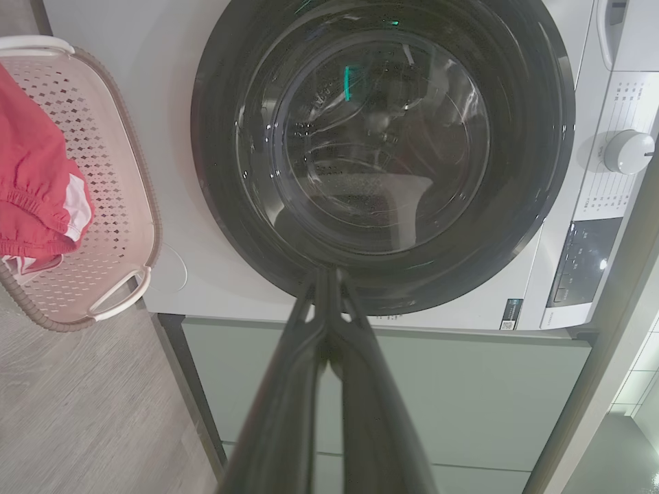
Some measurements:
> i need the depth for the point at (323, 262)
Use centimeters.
53.5
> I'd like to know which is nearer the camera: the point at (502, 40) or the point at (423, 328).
point at (502, 40)
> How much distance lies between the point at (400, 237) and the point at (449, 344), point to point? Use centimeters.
25.1
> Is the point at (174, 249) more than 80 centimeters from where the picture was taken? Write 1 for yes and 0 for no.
0
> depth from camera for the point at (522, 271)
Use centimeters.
52.5
